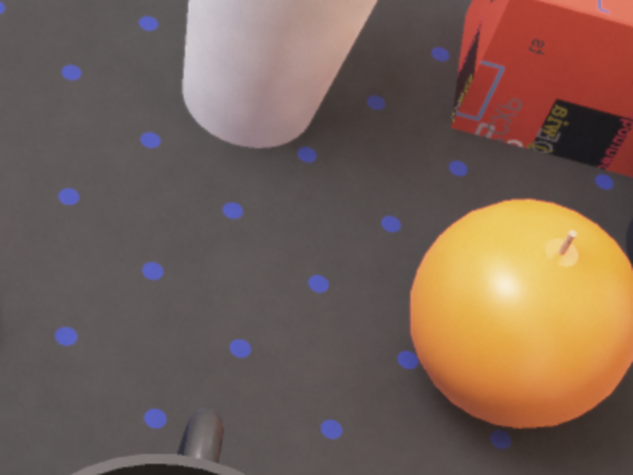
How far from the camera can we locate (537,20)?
600 mm

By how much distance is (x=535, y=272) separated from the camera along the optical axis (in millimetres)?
521

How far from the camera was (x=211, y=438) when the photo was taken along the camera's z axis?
0.436 metres

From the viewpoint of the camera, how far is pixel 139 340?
55.5cm

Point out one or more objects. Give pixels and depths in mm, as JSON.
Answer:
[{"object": "box", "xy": [606, 31], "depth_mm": 600}, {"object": "cup", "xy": [274, 18], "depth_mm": 554}]

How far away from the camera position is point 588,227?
0.542 m

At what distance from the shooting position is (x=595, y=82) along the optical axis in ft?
2.035
